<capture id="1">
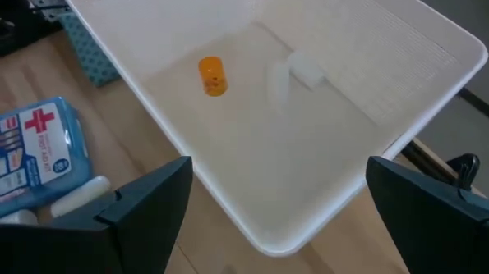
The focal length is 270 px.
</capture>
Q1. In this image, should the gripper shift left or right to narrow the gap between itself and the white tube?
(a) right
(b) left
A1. b

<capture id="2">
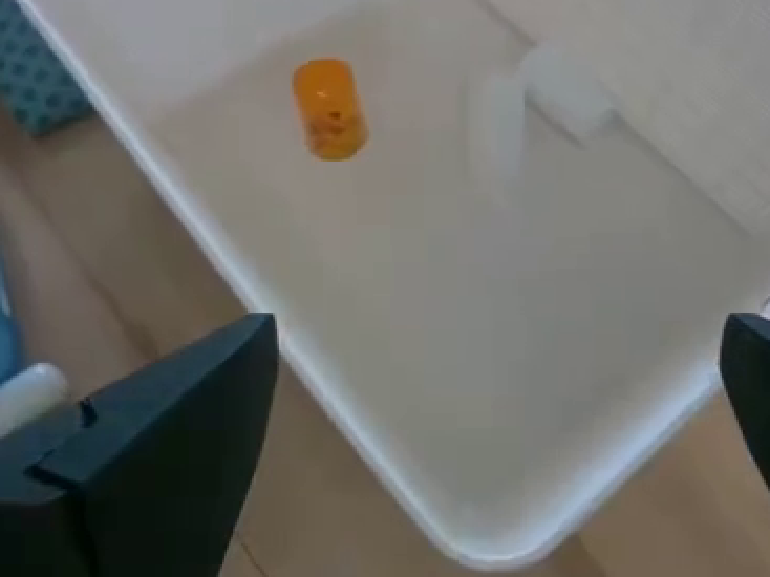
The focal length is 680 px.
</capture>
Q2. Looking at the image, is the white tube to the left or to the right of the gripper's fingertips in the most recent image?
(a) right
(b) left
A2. b

